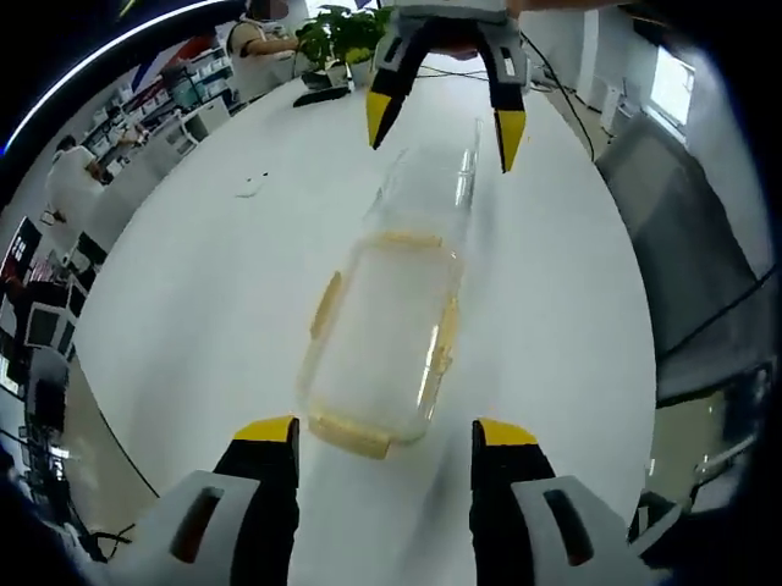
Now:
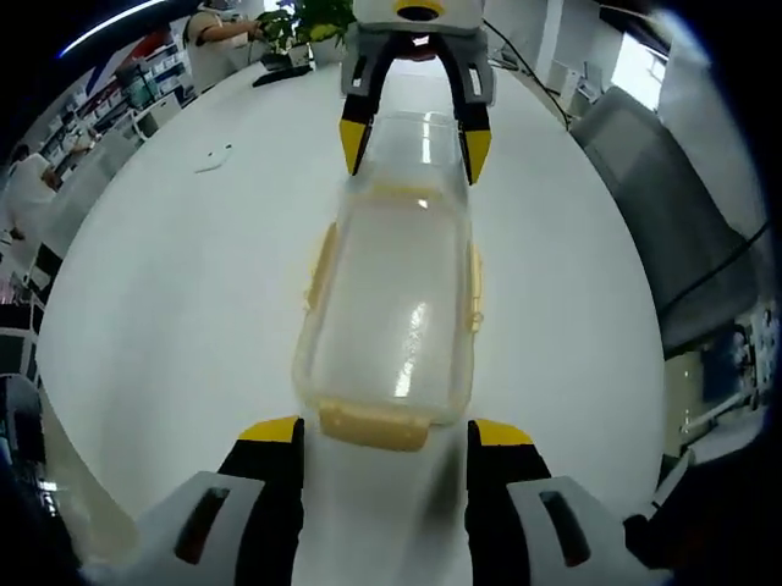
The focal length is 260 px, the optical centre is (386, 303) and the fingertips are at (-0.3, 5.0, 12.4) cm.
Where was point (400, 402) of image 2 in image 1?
[371, 419]
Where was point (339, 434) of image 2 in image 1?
[326, 438]
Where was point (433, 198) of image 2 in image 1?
[433, 246]
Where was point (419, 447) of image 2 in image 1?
[383, 457]
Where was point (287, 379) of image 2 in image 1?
[291, 389]
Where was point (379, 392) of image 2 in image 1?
[358, 409]
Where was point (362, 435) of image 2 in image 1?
[342, 442]
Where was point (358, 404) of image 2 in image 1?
[338, 418]
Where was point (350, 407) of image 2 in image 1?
[331, 419]
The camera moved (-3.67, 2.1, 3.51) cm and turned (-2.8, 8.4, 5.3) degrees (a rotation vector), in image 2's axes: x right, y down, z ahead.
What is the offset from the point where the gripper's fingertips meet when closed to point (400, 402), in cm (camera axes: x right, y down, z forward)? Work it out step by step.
Same point in image 1: (371, 419)
Lens distortion: small
With the camera's turn undone = (371, 419) rotated by (2.8, -8.4, -5.3) degrees = (343, 408)
Disparity in x = 343 - 400 = -57 px
Pixels from centre = 343 - 386 = -43 px
Depth = (focal length * move right - pixels from centre * move ahead) / disparity = (260 * (-3.67) - (-43) * 3.51) / (-57) = (-954.2 - (-150.93)) / (-57) = -803.27 / (-57) = 14.1 cm
Right of the camera: about 0.8 cm
Down from the camera: about 5.7 cm
From the fingertips = (right, down, depth) - fingertips = (0.8, 5.7, 14.1) - (-0.3, 5.0, 12.4) = (1.1, 0.7, 1.7) cm
Between the fingers? no
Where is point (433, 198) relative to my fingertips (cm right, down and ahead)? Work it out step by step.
Same point in image 1: (433, 246)
Lens distortion: small
With the camera's turn undone = (433, 246) rotated by (2.8, -8.4, -5.3) degrees = (389, 231)
Disparity in x = 389 - 433 = -44 px
Pixels from centre = 389 - 386 = 3 px
Depth = (focal length * move right - pixels from centre * move ahead) / disparity = (260 * (-3.67) - 3 * 3.51) / (-44) = (-954.2 - 10.53) / (-44) = -964.73 / (-44) = 21.9 cm
Right of the camera: about 4.2 cm
Down from the camera: about -9.5 cm
From the fingertips = (right, down, depth) - fingertips = (4.2, -9.5, 21.9) - (-0.3, 5.0, 12.4) = (4.5, -14.5, 9.5) cm
Between the fingers? no
